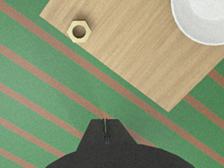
The horizontal offset in the image from the tool tip to the nut at (78, 38) is 2.4 centimeters left.
To be level with the nut at (78, 38), the gripper must still advance 27.1 centimeters.
